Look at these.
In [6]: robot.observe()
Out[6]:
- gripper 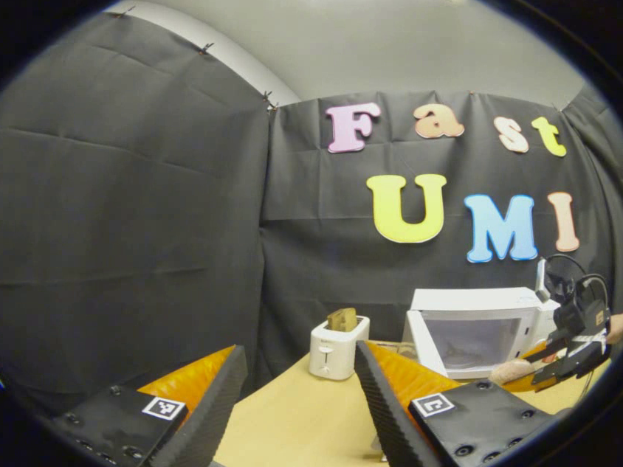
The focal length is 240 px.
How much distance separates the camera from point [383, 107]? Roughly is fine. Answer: 1098 mm or so.
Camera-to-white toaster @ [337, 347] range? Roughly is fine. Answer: I'd say 540 mm.
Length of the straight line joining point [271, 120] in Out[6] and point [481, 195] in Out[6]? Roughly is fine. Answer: Close to 1219 mm.
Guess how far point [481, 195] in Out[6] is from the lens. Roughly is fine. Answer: Somewhere near 849 mm.
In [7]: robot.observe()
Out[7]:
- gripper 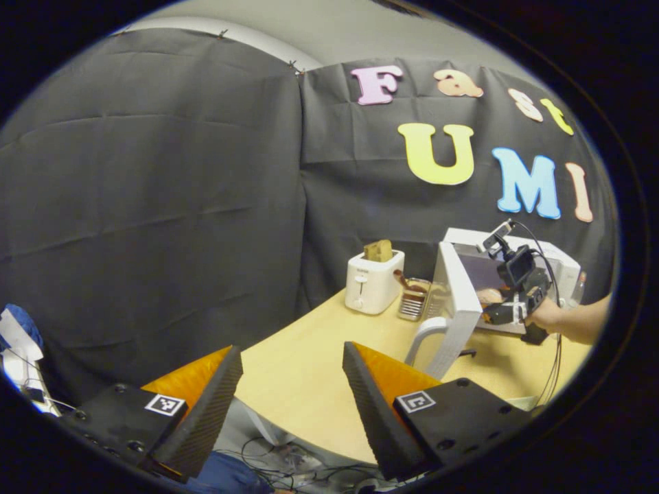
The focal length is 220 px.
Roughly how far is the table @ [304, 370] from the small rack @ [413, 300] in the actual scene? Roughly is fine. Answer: Roughly 376 mm.
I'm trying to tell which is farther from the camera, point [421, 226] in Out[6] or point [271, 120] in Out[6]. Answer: point [271, 120] in Out[6]
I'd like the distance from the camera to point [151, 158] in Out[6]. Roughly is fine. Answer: It's roughly 588 mm from the lens.
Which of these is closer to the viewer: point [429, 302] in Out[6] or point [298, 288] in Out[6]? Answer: The closer one is point [429, 302] in Out[6].
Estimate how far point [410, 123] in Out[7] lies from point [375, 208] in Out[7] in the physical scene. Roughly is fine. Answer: Best guess: 511 mm.
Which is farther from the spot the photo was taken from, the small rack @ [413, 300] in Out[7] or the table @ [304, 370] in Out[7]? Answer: The more distant is the small rack.
